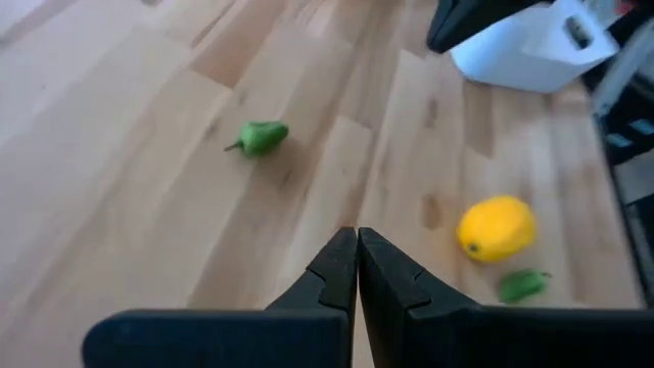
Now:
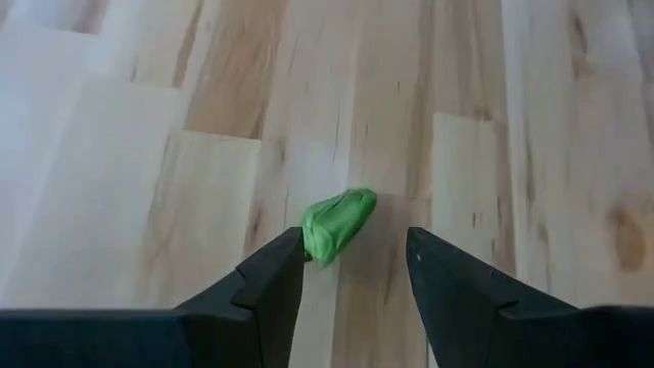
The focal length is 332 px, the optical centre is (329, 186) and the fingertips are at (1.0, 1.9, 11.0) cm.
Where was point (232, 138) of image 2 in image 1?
[215, 83]
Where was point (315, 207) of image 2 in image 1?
[254, 121]
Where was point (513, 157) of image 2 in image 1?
[377, 151]
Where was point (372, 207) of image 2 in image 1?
[287, 133]
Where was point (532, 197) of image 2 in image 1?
[383, 173]
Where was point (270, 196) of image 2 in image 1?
[227, 117]
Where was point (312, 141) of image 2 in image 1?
[262, 100]
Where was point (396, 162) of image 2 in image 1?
[308, 127]
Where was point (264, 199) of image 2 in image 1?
[223, 118]
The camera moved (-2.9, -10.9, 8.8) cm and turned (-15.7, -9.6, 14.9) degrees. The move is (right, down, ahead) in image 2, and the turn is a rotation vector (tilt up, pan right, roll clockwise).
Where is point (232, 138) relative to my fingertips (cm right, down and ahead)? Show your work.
In image 1: (215, 83)
Lens distortion: small
Corrected for the turn = (215, 83) rotated by (15.7, 9.6, -14.9) degrees = (229, 11)
Disparity in y = 11 - 138 = -127 px
Pixels from centre = 11 - 186 = -175 px
Depth = (focal length * move down - pixels from centre * move ahead) / disparity = (332 * (-10.9) - (-175) * 8.8) / (-127) = (-3618.8 - (-1540)) / (-127) = -2078.8 / (-127) = 16.4 cm
Right of the camera = (x - centre x) * depth / focal length = (232 - 329) * 16.4 / 332 = -4.8 cm
Down from the camera = (y - centre y) * depth / focal length = (138 - 186) * 16.4 / 332 = -2.4 cm
From the fingertips = (right, down, depth) - fingertips = (-4.8, -2.4, 16.4) - (1.0, 1.9, 11.0) = (-5.8, -4.3, 5.4) cm
If I closed now, would that point be between the fingertips? no
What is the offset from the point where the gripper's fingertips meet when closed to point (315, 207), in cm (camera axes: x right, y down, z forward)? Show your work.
In image 1: (254, 121)
Lens distortion: small
Corrected for the turn = (254, 121) rotated by (15.7, 9.6, -14.9) degrees = (279, 39)
Disparity in y = 39 - 207 = -168 px
Pixels from centre = 39 - 186 = -147 px
Depth = (focal length * move down - pixels from centre * move ahead) / disparity = (332 * (-10.9) - (-147) * 8.8) / (-168) = (-3618.8 - (-1293.6)) / (-168) = -2325.2 / (-168) = 13.8 cm
Right of the camera = (x - centre x) * depth / focal length = (315 - 329) * 13.8 / 332 = -0.6 cm
Down from the camera = (y - centre y) * depth / focal length = (207 - 186) * 13.8 / 332 = 0.9 cm
From the fingertips = (right, down, depth) - fingertips = (-0.6, 0.9, 13.8) - (1.0, 1.9, 11.0) = (-1.6, -1.0, 2.8) cm
If I closed now, would that point be between the fingertips? no
